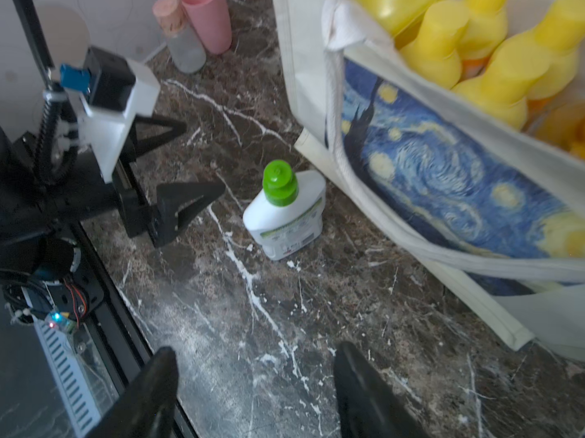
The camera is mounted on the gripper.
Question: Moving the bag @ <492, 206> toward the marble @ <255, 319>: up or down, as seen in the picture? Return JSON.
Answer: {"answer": "down"}

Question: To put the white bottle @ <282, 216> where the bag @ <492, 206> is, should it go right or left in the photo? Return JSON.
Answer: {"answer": "right"}

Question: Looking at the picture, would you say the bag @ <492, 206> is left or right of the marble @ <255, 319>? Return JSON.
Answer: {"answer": "right"}

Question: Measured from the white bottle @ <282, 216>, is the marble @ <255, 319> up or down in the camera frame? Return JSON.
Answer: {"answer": "down"}

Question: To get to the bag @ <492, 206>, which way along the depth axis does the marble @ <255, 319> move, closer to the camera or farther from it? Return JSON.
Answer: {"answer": "closer"}

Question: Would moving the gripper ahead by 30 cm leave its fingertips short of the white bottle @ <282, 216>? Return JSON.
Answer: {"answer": false}

